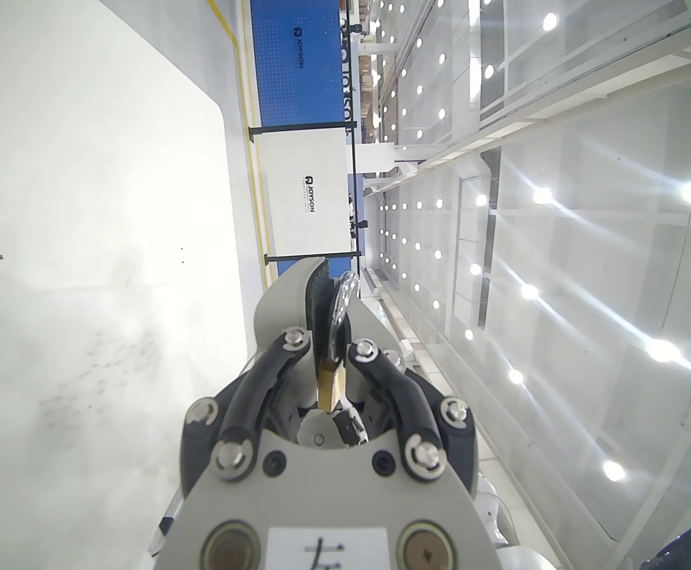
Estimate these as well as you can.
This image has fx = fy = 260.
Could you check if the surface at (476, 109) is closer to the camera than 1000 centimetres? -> Yes.
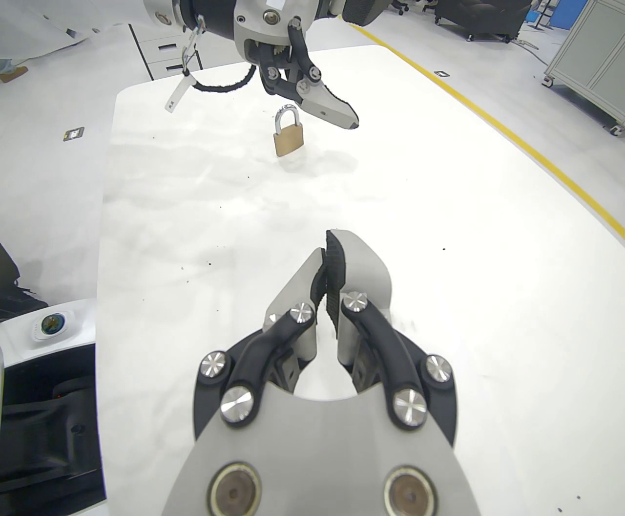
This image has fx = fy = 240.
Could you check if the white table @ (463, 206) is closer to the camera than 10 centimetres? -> No.
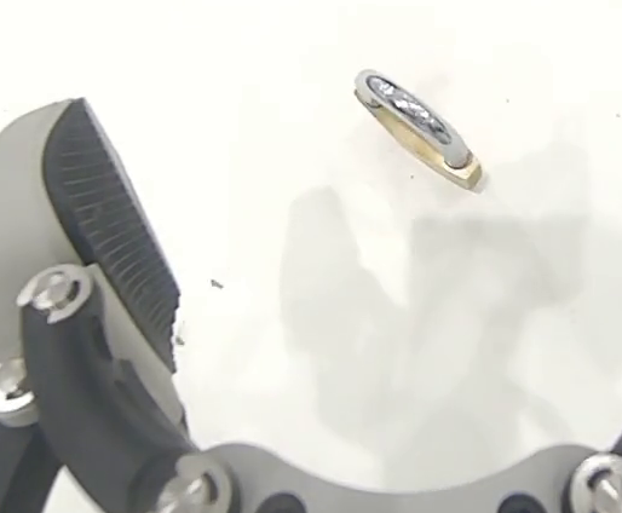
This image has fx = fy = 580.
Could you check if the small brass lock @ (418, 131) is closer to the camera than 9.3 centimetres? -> No.
